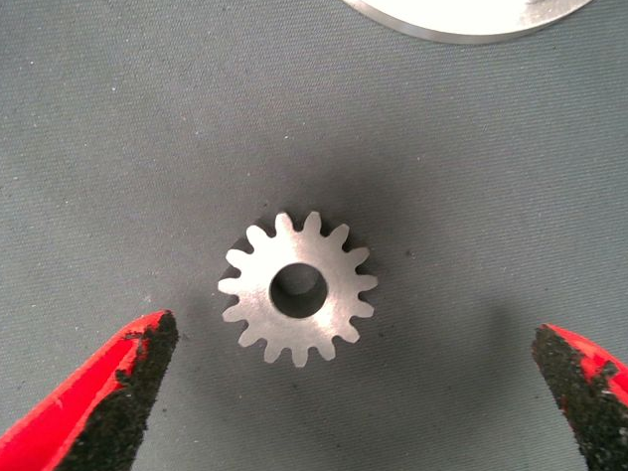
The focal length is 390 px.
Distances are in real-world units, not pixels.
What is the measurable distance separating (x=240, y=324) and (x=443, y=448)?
0.279ft

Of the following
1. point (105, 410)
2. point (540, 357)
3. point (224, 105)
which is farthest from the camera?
point (224, 105)

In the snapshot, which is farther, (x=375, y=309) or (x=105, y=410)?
(x=375, y=309)

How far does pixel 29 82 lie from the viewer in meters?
0.113

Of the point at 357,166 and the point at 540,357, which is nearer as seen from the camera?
the point at 540,357

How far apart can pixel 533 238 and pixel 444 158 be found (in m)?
0.042

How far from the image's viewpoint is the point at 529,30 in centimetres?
12.0

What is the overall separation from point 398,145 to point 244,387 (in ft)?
0.307

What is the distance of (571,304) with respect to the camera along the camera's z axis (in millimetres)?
134

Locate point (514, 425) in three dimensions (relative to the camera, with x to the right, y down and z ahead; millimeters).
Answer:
(73, 69, 137)

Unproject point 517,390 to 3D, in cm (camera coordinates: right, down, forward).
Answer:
(7.3, 5.5, 13.5)

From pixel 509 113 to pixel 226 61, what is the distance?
0.092m

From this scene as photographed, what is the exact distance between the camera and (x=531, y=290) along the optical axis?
0.432ft

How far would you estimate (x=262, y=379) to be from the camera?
12.8 cm

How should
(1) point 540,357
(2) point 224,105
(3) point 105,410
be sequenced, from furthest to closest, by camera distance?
(2) point 224,105
(1) point 540,357
(3) point 105,410

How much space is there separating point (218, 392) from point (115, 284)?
0.156 feet

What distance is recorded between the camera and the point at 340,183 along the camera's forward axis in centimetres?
12.3

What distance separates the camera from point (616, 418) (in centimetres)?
6.8

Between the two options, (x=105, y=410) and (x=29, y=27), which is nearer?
(x=105, y=410)

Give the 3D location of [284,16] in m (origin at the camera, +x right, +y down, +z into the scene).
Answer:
(-0.009, -0.066, 0.117)

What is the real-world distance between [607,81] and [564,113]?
0.060 ft

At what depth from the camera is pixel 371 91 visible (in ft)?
0.397

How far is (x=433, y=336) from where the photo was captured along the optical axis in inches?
5.14
